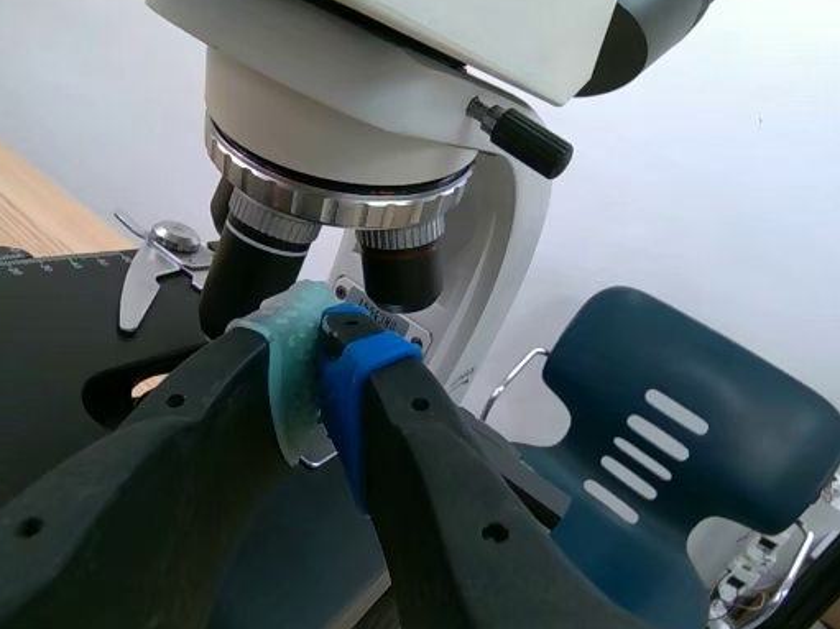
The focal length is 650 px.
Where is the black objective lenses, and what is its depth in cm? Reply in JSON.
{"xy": [405, 266], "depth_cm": 16.3}
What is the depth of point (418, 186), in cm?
14.4
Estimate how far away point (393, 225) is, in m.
0.148
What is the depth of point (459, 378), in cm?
26.9
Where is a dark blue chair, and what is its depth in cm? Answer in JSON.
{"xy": [681, 434], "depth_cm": 105.6}
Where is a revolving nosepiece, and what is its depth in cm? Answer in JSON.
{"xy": [337, 188], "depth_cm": 13.9}
